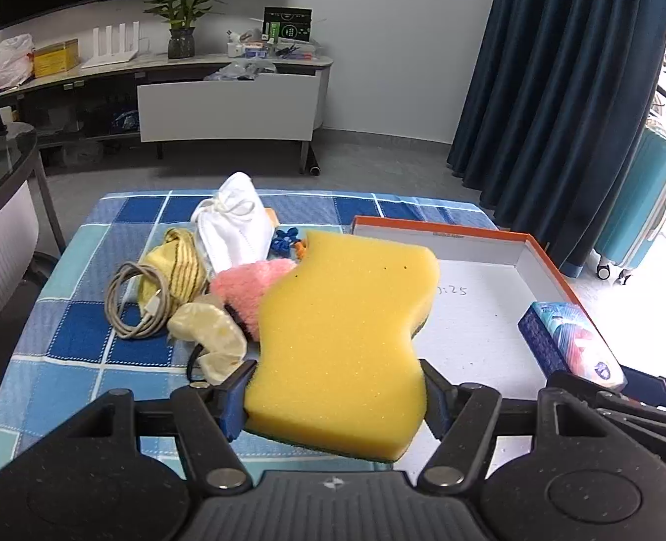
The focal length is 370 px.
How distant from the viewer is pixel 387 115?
1681 millimetres

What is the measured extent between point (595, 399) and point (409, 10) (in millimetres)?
1712

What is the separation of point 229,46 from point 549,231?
4.280ft

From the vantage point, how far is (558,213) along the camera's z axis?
1072 mm

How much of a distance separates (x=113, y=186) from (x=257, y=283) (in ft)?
4.167

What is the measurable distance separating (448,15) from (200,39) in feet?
3.577

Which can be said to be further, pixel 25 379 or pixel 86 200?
pixel 86 200

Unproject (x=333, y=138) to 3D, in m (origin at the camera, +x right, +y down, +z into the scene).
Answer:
(0.002, -0.644, 1.724)

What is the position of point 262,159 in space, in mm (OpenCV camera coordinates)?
(-298, -470, 1491)

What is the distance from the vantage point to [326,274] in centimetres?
16.1

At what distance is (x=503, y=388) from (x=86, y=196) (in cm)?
143.7

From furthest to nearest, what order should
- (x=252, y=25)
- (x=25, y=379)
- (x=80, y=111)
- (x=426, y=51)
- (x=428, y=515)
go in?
(x=426, y=51) > (x=252, y=25) > (x=80, y=111) > (x=25, y=379) > (x=428, y=515)

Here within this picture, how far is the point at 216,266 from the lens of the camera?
12.60 inches

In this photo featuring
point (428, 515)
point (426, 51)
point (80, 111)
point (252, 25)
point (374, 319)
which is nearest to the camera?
point (428, 515)

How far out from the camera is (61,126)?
1134 mm

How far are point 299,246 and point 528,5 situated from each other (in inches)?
56.61

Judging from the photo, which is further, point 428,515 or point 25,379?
point 25,379

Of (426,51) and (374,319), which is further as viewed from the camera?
(426,51)

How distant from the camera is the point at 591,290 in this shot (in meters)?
1.136

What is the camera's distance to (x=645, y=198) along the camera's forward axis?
959 millimetres

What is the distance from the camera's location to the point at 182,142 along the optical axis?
5.012 ft

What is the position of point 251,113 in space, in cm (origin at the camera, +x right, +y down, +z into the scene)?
(-26.9, -52.4, 113.1)

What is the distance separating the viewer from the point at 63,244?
0.702 metres
